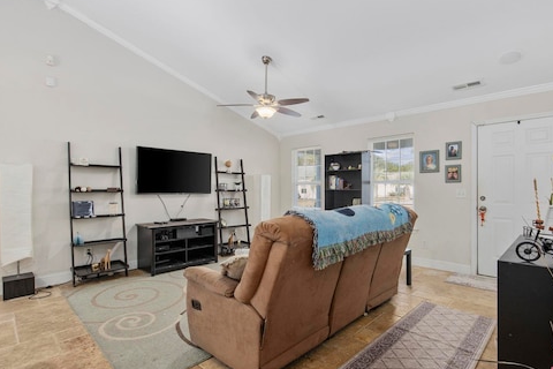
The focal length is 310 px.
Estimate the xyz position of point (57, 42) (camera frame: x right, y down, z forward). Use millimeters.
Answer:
(-2842, -1845, 4177)

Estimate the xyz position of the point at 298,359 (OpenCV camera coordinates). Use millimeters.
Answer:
(168, 1268, 2181)

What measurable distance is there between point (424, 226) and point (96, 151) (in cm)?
502

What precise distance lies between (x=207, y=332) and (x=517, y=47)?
4.01 metres

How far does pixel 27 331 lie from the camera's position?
2.73 metres

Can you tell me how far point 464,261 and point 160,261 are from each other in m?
4.45

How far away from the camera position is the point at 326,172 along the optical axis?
5979mm

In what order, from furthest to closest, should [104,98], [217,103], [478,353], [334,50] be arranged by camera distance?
[217,103], [104,98], [334,50], [478,353]

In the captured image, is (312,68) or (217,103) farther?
(217,103)

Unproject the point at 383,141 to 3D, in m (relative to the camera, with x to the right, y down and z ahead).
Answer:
(1.88, -0.75, 5.29)

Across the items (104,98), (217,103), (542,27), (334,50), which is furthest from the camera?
(217,103)

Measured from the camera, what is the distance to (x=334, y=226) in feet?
6.54

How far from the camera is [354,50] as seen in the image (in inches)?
145

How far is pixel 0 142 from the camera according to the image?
3.80m

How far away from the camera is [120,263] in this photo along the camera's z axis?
14.8 feet

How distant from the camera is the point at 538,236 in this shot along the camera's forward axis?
5.64 ft

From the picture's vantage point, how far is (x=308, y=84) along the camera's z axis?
184 inches

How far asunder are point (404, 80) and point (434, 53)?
0.64 m

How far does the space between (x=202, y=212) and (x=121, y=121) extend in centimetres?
198

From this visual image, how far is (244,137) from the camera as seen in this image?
634cm

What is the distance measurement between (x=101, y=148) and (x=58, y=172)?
0.63 m

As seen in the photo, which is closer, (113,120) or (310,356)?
(310,356)

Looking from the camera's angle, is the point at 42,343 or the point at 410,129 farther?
the point at 410,129
